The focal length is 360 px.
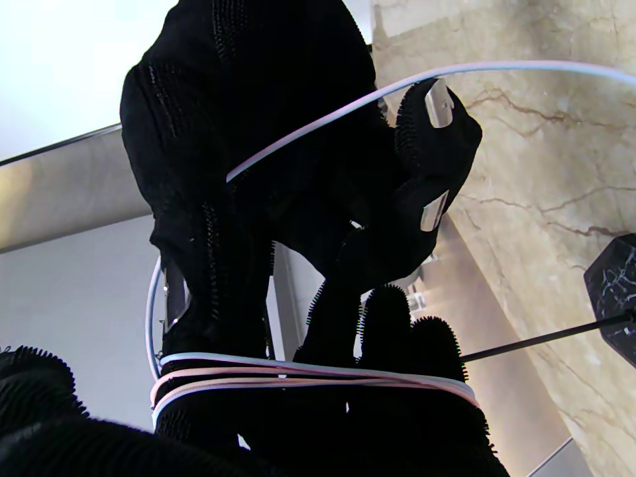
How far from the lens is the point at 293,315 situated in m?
0.577

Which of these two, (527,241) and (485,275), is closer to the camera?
(527,241)

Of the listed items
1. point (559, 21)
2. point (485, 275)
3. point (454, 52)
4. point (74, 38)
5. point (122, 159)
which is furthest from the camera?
point (74, 38)

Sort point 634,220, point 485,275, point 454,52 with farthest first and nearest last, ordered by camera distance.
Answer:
1. point 485,275
2. point 454,52
3. point 634,220

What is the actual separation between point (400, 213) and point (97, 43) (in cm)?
170.1

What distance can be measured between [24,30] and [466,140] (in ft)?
5.866

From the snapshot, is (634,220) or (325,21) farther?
(634,220)

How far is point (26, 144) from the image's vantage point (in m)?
1.642

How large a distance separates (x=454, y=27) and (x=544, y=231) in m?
0.239

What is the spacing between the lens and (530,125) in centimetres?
32.1

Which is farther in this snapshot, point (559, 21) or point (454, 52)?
point (454, 52)

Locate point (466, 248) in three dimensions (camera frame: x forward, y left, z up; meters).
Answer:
(0.583, -0.231, -0.016)

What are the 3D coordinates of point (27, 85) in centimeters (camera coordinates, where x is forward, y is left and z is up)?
(144.2, 120.7, 63.4)

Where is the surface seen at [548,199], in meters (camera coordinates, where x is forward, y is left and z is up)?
(0.324, -0.198, 0.033)

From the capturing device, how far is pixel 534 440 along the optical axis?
1.409ft

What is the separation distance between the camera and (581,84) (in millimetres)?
256

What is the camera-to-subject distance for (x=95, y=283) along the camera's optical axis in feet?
2.206

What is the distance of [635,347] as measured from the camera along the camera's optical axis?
24.4cm

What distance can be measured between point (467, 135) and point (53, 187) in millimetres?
1033

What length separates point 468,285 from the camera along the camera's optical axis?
1.812 feet

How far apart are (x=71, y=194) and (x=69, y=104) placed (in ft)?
3.194

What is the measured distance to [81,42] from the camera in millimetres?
1362

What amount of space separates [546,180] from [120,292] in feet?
2.207
